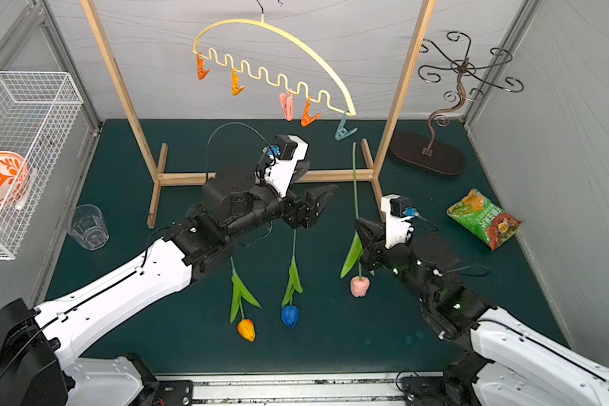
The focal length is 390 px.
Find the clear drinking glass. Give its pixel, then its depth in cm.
(88, 228), 99.2 cm
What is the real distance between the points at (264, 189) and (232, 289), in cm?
36.6
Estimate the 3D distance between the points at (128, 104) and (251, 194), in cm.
44.5
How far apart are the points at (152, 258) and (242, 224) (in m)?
0.139
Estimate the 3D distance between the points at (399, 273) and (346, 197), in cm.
17.9
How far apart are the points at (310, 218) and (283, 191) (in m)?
0.064
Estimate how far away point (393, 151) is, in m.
1.149
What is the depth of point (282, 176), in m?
0.610
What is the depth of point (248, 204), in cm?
55.7
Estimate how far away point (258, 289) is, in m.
0.891
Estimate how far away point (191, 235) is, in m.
0.556
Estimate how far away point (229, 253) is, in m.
0.571
